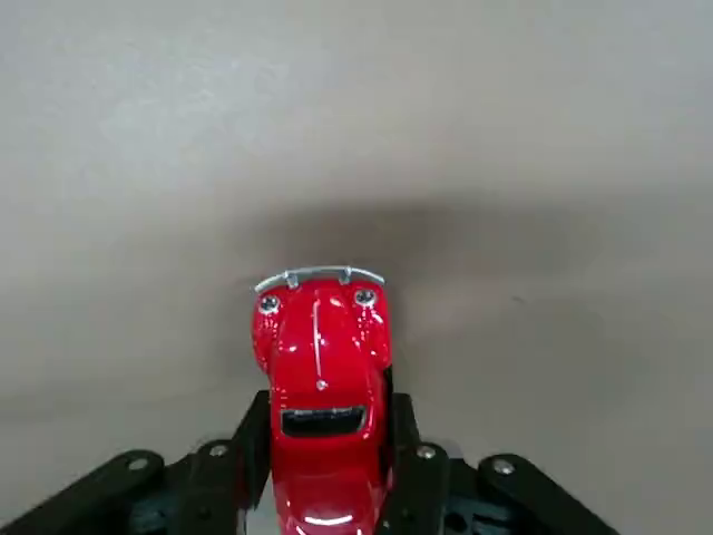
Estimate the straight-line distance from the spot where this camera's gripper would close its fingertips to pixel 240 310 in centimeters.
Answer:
5.8

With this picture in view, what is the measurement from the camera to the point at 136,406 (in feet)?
0.62

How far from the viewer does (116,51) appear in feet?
0.51

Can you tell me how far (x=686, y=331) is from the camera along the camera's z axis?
0.18m

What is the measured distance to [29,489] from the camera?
19.8 centimetres

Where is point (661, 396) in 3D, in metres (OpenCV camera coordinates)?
(0.134, 0.054, 0.189)

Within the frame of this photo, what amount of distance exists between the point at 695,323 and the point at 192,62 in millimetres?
227

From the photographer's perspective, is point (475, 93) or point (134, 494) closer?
point (134, 494)

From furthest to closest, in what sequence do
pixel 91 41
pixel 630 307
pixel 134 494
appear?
pixel 630 307, pixel 91 41, pixel 134 494

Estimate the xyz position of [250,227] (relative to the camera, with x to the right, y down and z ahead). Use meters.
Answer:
(-0.043, -0.018, 0.170)

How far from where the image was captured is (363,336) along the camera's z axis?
0.14 meters

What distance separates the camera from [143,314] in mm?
179

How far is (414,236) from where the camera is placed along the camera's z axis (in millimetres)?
172

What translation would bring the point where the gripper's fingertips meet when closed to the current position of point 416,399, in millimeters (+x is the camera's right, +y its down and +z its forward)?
(33, 4, 33)

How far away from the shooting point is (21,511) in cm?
20.0

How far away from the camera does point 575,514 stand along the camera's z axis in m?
0.08

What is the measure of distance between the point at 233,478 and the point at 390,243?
0.10m

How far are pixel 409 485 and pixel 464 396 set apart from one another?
10.6 cm

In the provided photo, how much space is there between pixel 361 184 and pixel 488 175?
1.93 inches

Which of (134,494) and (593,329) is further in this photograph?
(593,329)

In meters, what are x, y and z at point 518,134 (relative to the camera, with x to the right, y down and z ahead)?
(0.061, -0.053, 0.163)

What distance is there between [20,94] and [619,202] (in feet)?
0.76

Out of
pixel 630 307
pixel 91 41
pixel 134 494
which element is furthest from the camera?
pixel 630 307

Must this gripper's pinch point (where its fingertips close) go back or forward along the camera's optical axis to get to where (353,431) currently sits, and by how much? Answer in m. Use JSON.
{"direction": "back", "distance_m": 0.030}

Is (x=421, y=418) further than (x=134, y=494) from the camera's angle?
Yes

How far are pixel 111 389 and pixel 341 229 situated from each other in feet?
0.40

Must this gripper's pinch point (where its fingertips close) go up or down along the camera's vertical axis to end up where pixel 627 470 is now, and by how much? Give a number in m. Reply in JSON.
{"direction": "down", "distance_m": 0.041}
